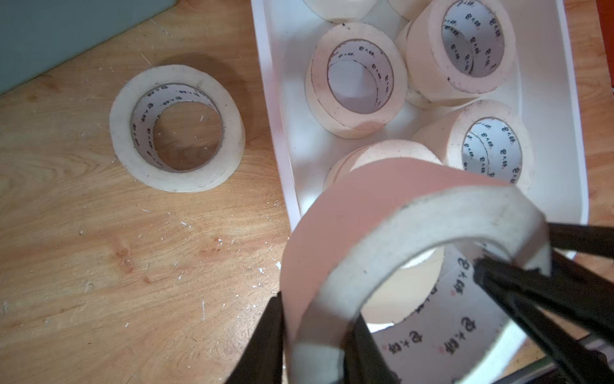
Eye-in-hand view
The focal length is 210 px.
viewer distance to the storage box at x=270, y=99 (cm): 16.8
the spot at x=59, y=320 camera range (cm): 21.1
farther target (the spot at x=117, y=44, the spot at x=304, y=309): spot at x=117, y=44
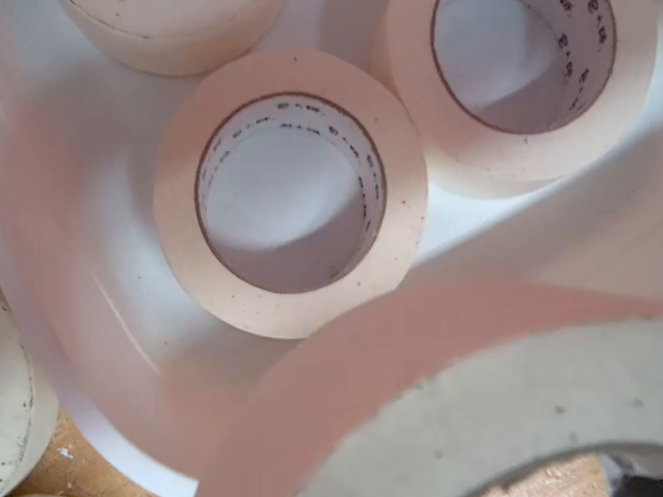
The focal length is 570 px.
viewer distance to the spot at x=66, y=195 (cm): 22.4
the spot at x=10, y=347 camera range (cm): 18.8
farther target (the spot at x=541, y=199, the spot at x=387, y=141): spot at x=541, y=199
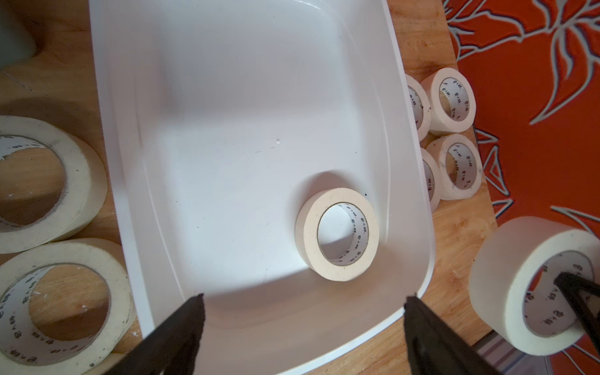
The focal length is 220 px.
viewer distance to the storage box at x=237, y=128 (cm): 29.9
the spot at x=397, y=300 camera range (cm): 27.3
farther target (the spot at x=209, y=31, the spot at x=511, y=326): spot at x=209, y=31
